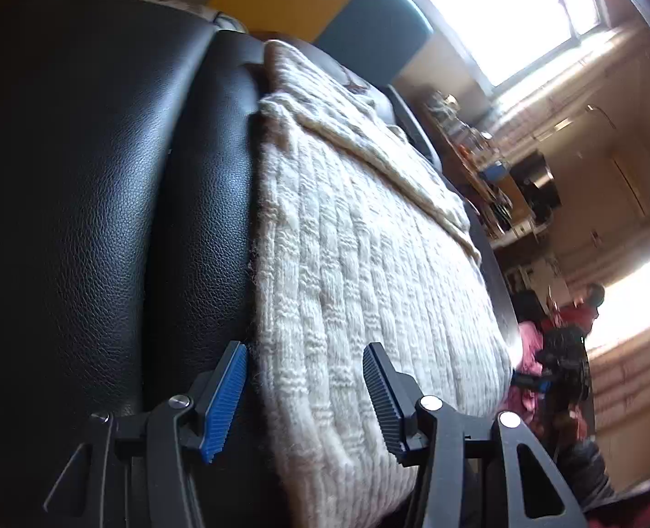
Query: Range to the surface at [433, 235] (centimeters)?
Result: Its depth is about 35.7 cm.
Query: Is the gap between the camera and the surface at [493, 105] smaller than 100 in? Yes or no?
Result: Yes.
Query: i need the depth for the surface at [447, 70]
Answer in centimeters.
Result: The surface at [447, 70] sits about 121.0 cm away.
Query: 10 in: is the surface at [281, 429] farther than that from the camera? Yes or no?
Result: No.
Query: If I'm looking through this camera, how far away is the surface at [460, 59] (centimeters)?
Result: About 115.1 cm.
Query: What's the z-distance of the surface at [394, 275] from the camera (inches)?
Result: 9.2 in.
